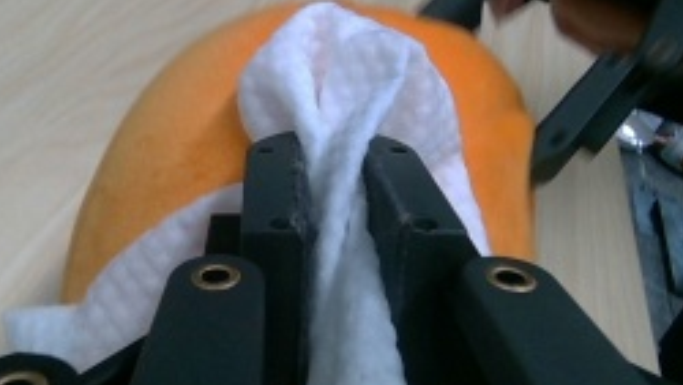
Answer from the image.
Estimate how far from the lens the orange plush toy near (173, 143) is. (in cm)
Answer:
11.3 centimetres
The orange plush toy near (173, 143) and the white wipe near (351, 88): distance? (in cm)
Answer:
3.6 centimetres
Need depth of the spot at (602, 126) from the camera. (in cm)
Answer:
15.7 centimetres
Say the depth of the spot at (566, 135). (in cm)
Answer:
15.4 centimetres
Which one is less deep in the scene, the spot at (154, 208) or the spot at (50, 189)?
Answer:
the spot at (154, 208)
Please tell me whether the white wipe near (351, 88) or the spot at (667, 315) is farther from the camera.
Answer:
the spot at (667, 315)
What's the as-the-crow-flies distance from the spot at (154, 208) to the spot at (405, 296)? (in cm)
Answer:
5.2 centimetres
